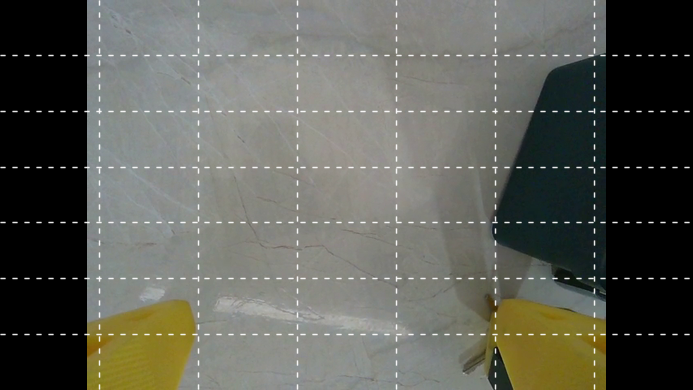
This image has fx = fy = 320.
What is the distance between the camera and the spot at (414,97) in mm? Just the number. 190
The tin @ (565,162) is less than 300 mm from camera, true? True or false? True.
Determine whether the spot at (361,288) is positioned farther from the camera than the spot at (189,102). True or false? True.
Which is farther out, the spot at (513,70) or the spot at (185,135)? spot at (513,70)
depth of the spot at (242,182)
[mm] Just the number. 176
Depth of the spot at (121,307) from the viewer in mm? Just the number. 173
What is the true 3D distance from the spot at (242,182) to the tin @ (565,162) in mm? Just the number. 178
